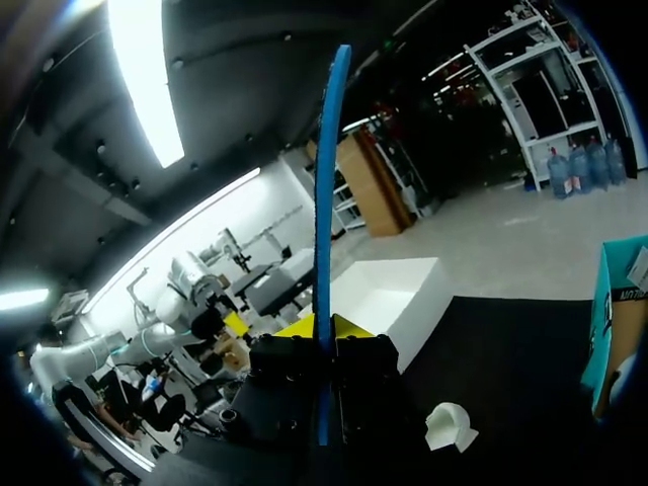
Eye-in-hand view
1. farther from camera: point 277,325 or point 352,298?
Point 277,325.
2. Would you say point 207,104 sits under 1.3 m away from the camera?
Nope.
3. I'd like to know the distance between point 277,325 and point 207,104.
Approximately 3.58 m.
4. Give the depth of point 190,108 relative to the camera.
Approximately 2.28 m.
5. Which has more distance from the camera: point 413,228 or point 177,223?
Point 177,223.
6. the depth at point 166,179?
Approximately 3.44 m.
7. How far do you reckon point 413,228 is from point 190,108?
Approximately 3.88 m.
